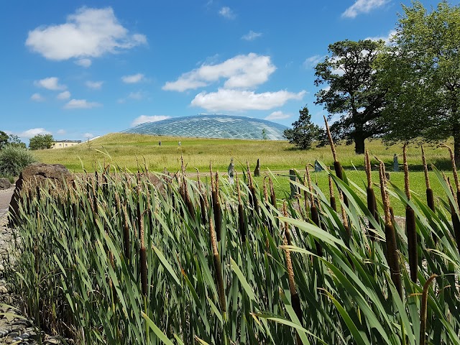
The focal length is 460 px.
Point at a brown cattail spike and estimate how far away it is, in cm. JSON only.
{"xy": [390, 235], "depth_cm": 109.2}
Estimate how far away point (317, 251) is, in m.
1.151
